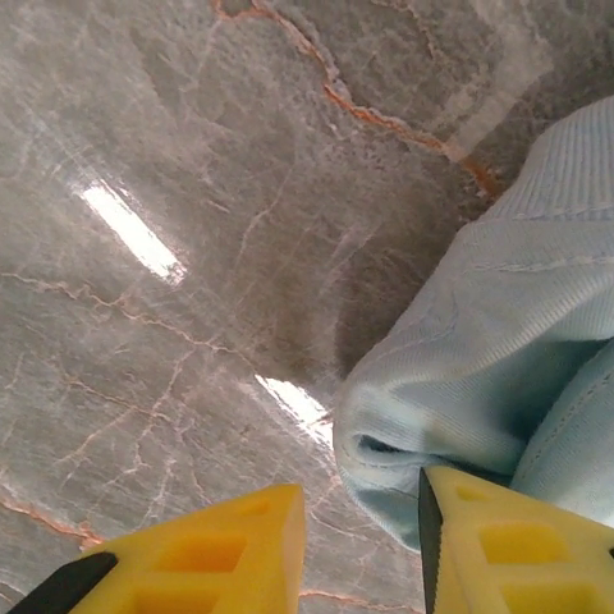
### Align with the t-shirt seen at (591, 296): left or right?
Right.

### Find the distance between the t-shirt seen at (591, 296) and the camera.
0.07 m.

